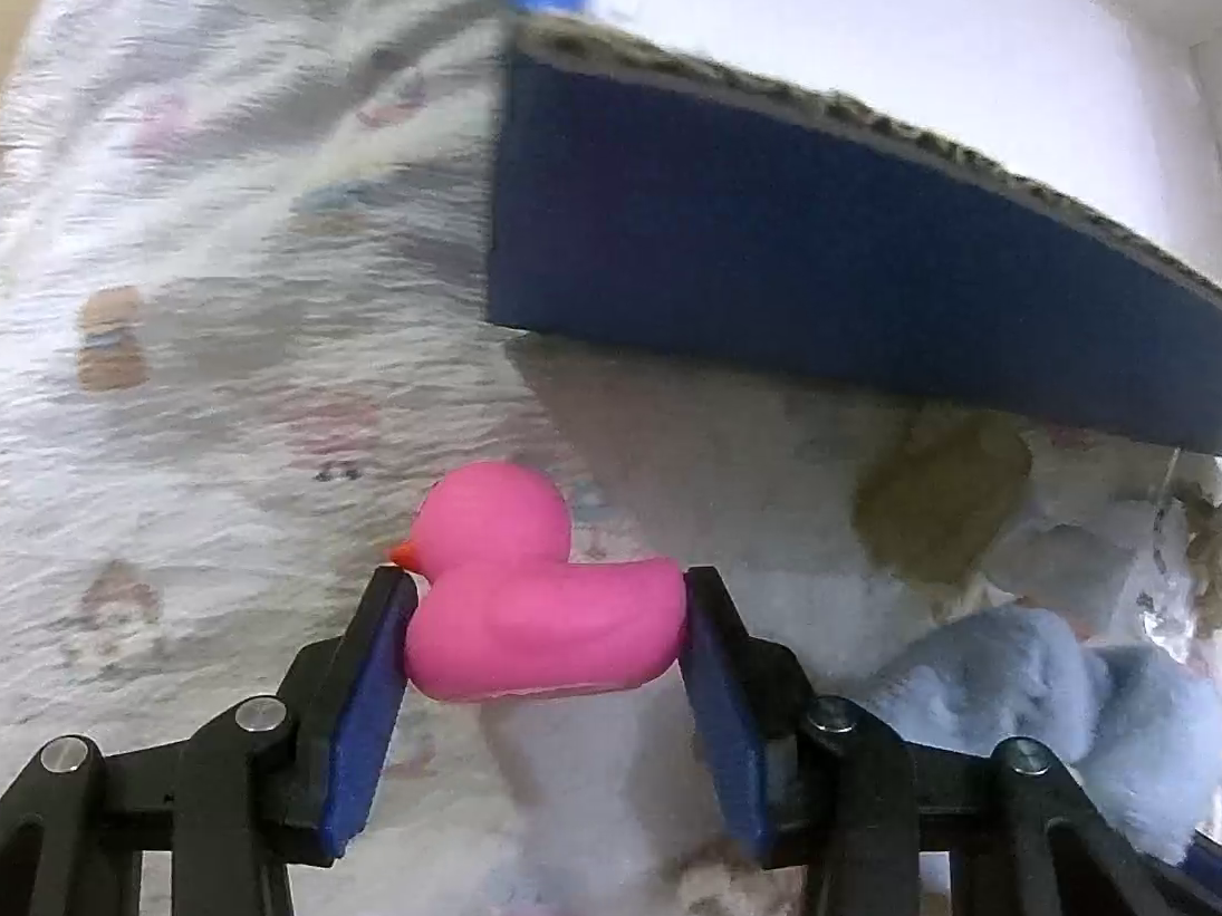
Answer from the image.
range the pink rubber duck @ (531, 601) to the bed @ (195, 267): 10.4 cm
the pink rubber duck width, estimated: 4.0 cm
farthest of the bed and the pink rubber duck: the bed
